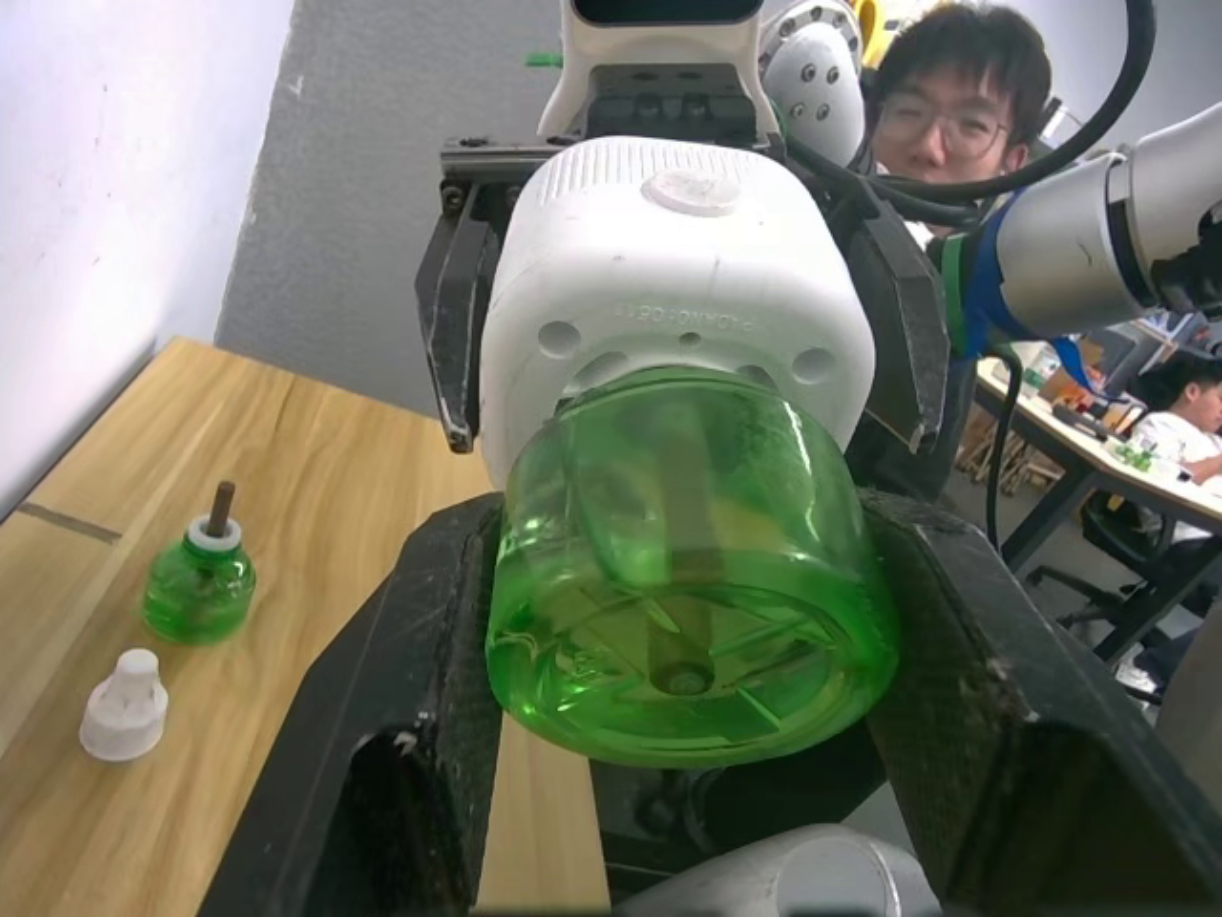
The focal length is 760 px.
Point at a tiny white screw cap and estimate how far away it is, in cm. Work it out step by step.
Pixel: (126, 703)
Endpoints: (111, 761), (145, 649)
Span in pixels = sqrt((145 - 111)**2 + (761 - 649)**2) = 117 px
Actual span ~ 4.3 cm
Distance from the camera = focal length * actual span / span in pixels = 760 * 4.3 / 117 = 27.9 cm
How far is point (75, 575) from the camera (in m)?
0.342
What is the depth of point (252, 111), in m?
0.594
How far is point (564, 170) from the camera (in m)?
0.108
